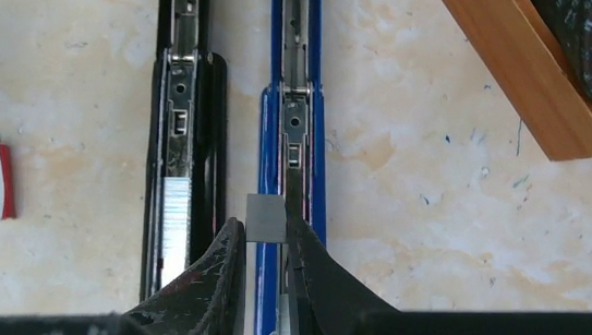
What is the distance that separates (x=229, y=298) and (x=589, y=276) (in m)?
0.23

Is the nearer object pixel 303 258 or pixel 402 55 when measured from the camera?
pixel 303 258

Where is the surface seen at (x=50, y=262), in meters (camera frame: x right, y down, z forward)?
(-0.123, 0.048, 0.233)

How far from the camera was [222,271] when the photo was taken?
9.7cm

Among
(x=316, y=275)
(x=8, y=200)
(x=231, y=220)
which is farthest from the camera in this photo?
(x=8, y=200)

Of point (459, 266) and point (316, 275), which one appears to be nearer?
point (316, 275)

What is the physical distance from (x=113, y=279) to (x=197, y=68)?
0.11m

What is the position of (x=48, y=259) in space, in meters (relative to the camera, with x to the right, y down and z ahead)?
(-0.125, 0.046, 0.233)

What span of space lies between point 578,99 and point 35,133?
25.6cm

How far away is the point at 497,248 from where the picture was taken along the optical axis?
0.25 meters

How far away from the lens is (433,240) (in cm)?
24.4

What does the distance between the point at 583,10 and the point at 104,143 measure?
21.9 cm

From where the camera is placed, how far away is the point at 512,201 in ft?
0.81

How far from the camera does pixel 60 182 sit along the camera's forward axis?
235 millimetres

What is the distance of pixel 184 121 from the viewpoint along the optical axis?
0.21 meters

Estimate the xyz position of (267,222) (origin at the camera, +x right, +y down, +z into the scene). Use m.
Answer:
(-0.009, 0.017, 0.148)

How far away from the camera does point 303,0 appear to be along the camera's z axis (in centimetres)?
22.2

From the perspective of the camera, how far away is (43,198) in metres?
0.23

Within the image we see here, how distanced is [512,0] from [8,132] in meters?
0.25

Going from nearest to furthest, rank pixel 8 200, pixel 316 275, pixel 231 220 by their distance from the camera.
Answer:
pixel 316 275
pixel 231 220
pixel 8 200

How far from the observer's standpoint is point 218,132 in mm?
233

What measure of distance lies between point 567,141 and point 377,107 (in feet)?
0.30

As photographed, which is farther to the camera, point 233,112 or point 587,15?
point 233,112
